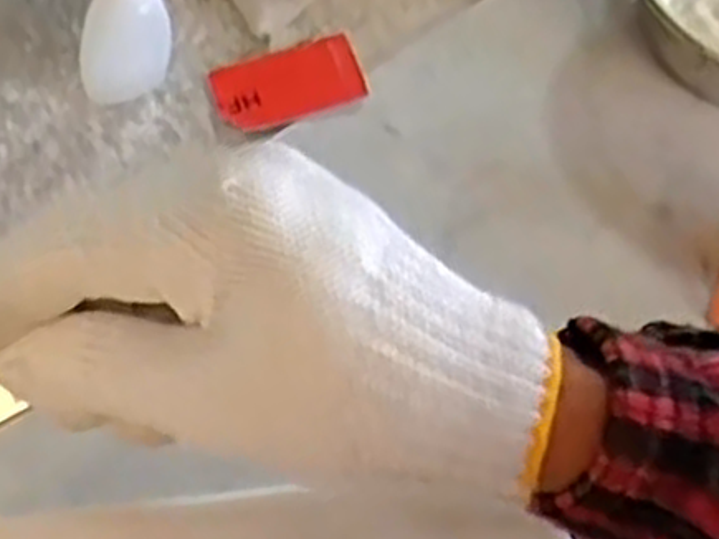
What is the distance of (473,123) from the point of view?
576 millimetres

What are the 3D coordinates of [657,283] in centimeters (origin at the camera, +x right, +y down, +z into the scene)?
(12.9, 0.6, 55.6)

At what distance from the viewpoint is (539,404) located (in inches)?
11.09

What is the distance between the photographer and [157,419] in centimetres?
28.3

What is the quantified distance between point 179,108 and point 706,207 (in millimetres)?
251

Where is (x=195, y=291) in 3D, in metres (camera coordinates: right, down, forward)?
(-0.038, 0.005, 0.276)

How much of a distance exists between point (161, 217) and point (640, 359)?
118 millimetres

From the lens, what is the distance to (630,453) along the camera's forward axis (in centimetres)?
28.5

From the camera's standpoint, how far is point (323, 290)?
0.880ft

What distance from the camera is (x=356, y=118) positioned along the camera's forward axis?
0.57 m

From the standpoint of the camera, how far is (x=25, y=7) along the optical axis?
587mm

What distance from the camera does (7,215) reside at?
0.52m

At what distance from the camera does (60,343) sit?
0.29 m

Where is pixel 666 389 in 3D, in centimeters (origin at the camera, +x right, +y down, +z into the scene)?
(7.0, 2.7, 29.2)
